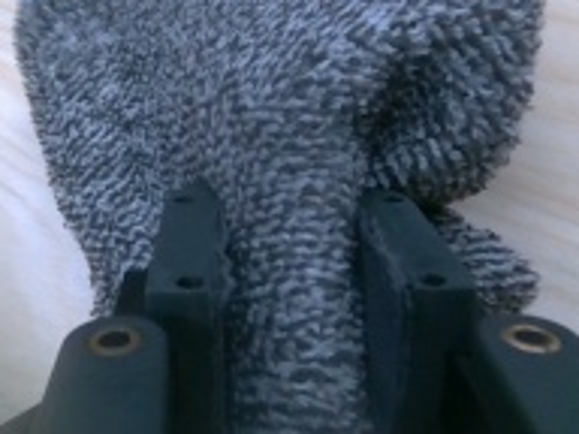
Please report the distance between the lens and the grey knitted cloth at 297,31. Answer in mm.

About 94 mm.

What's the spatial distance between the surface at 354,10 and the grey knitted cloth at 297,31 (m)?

About 0.008 m.

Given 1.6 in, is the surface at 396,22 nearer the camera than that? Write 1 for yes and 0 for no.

0

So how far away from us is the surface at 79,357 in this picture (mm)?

About 64 mm.

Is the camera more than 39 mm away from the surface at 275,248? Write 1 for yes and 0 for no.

1

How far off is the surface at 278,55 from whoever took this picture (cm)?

About 9.3 cm.

